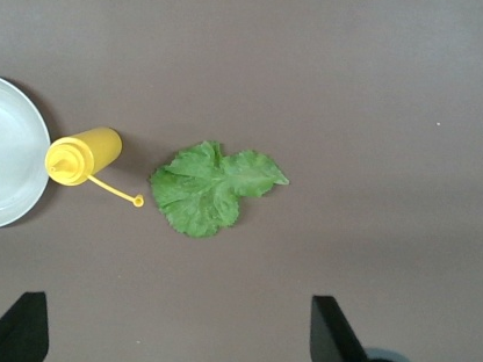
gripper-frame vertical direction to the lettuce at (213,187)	down
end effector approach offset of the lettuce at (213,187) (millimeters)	394
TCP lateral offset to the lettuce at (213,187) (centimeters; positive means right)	1.4
